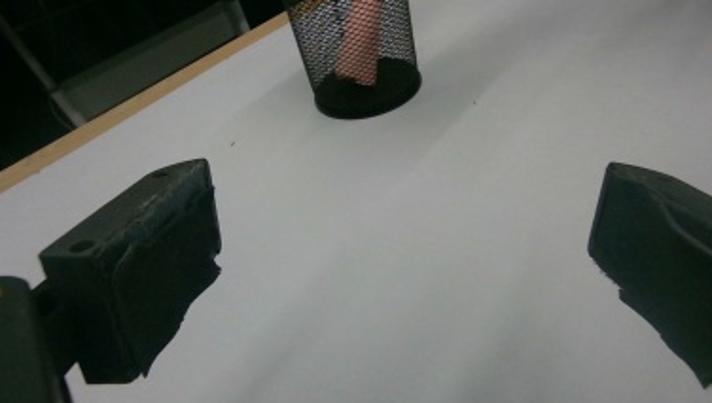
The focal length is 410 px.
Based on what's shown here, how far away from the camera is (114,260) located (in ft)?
0.226

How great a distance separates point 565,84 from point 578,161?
0.083 meters

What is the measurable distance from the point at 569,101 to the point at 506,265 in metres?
0.138

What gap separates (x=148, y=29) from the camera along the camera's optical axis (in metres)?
1.635

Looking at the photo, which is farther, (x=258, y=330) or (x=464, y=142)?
(x=464, y=142)

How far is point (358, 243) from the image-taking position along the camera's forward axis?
205mm

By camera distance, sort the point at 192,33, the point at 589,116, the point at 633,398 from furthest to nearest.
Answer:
the point at 192,33, the point at 589,116, the point at 633,398

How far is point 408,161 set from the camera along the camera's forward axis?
0.244m

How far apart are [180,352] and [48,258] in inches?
5.22

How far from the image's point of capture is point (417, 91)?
302mm

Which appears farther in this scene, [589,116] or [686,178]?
[589,116]

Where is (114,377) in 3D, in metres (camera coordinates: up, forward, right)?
(-0.030, 0.073, -0.042)

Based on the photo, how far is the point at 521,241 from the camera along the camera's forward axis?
183 millimetres

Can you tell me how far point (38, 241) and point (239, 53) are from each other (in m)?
0.271

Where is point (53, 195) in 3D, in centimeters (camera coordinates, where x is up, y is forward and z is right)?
(0.4, 31.0, -22.1)

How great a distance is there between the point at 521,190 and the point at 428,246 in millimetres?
58

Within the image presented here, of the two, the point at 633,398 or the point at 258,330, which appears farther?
the point at 258,330

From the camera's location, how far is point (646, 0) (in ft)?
1.092

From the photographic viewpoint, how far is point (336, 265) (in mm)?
198

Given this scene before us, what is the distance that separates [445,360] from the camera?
0.498 feet

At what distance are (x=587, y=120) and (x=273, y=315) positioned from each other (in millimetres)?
205

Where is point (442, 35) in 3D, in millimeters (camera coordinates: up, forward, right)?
(152, 368, 79)

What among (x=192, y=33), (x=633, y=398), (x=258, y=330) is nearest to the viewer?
(x=633, y=398)
